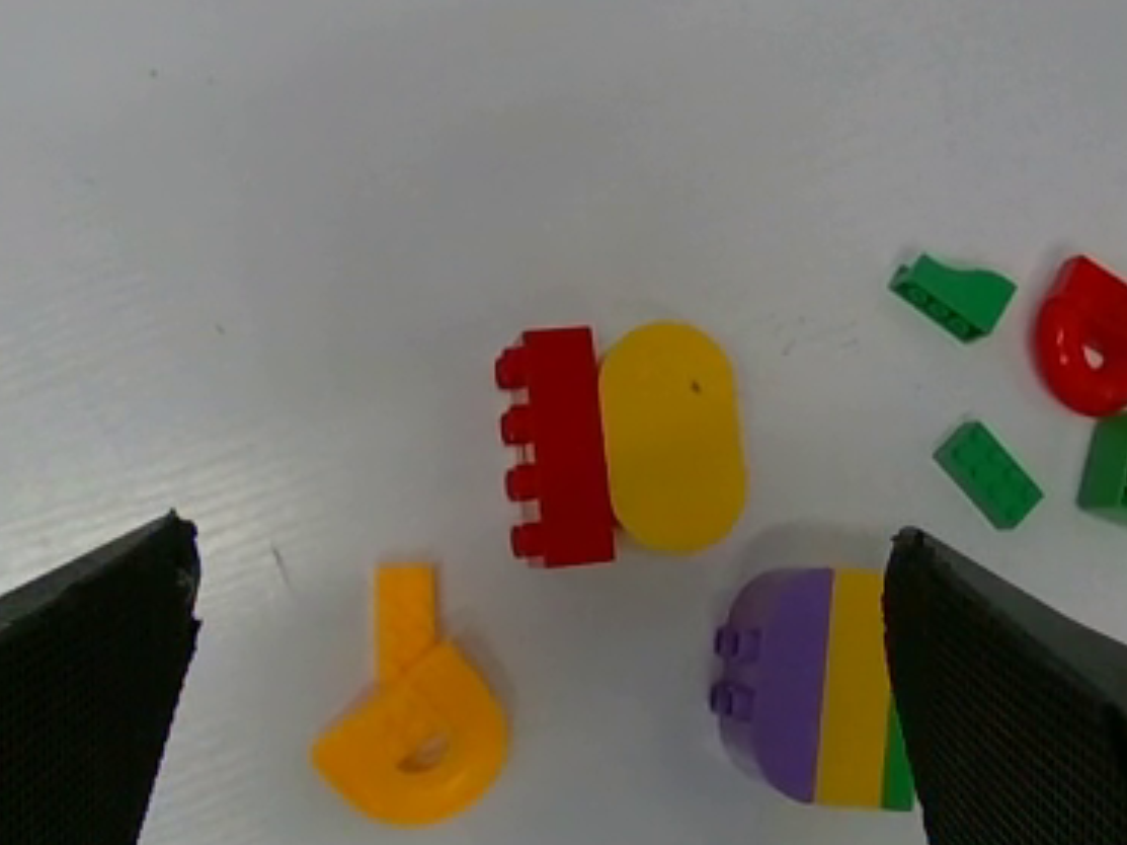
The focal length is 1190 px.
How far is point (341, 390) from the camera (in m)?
0.338
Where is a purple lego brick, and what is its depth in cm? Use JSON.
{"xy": [773, 642], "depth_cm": 32.2}
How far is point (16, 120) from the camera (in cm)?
33.1
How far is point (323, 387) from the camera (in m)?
0.338
